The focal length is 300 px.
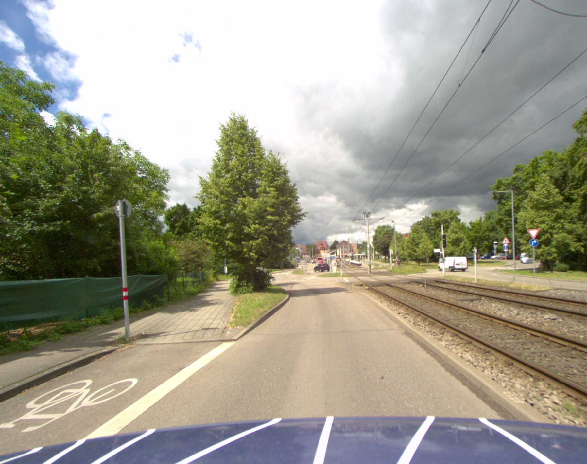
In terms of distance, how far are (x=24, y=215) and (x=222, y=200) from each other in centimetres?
707

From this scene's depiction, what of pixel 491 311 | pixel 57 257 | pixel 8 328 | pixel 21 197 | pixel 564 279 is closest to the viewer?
pixel 8 328

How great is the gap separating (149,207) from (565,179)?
126ft

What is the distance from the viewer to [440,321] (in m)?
7.84

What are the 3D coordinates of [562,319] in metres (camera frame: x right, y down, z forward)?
(7.15, 2.28, 6.82)

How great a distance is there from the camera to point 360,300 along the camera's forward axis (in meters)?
12.0

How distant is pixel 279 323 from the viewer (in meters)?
8.56

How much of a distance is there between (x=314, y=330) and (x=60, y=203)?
331 inches

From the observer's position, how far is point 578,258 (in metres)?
33.0

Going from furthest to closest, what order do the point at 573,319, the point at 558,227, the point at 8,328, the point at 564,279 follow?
the point at 558,227, the point at 564,279, the point at 573,319, the point at 8,328

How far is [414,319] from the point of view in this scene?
8.22m

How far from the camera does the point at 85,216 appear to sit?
10767mm

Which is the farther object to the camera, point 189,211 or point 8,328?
point 189,211

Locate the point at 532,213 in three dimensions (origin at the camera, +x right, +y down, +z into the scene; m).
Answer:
(20.61, -1.63, 23.46)

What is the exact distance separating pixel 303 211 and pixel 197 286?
27.6ft

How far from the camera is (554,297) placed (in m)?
10.1

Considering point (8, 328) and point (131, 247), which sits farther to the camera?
point (131, 247)

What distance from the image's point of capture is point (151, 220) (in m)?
23.3

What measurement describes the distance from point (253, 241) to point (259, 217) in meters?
1.34

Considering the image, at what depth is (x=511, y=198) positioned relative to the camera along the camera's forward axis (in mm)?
32611

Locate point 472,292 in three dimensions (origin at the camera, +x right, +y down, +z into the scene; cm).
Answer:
(909, 301, 1371)

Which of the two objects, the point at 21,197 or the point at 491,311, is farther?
the point at 21,197

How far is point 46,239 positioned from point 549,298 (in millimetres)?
18121
